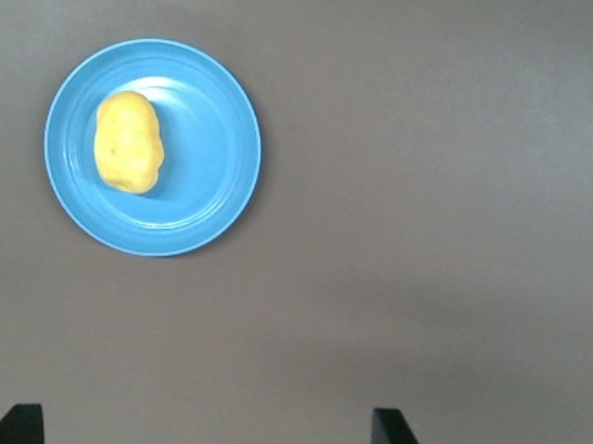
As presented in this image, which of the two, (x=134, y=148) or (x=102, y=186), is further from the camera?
(x=102, y=186)

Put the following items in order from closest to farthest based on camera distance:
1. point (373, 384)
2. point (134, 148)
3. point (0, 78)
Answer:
point (134, 148) → point (0, 78) → point (373, 384)

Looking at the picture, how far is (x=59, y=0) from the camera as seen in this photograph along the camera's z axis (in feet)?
1.618

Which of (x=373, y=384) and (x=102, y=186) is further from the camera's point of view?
(x=373, y=384)

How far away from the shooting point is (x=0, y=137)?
0.508m

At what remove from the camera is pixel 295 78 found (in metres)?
0.524

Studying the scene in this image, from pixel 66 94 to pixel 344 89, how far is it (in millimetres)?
257

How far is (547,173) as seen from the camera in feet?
1.832

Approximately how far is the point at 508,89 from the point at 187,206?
1.062 ft

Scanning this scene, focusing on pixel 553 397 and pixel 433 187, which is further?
pixel 553 397

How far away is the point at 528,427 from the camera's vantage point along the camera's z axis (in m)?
0.601

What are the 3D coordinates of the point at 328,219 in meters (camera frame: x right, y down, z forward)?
(0.030, -0.003, 0.548)

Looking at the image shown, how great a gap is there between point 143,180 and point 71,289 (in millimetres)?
149

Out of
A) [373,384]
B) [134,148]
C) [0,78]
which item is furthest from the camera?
[373,384]

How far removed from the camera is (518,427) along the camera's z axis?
23.61 inches

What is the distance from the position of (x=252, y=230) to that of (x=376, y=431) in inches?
16.07

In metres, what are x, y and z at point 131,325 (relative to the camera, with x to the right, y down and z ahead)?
(-0.166, 0.104, 0.549)

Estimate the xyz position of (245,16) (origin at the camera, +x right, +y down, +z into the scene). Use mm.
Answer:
(-48, -190, 510)

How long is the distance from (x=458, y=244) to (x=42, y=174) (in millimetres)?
411

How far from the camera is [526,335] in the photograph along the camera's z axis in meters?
0.584

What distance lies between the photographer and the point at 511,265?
571 mm

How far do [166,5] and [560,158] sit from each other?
1.322 ft

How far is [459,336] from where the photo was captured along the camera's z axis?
1.897ft
